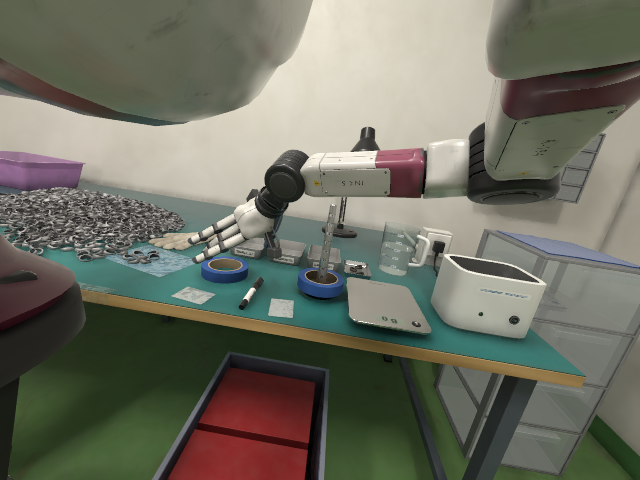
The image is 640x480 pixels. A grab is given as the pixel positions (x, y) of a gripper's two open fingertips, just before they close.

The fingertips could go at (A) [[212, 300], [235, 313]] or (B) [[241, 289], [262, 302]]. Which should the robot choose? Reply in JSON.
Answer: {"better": "B", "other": "misses"}

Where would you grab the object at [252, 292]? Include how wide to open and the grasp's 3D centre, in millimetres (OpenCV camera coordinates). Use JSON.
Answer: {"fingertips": [[241, 292], [262, 296]], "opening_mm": 46, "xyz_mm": [-151, 121, 606]}

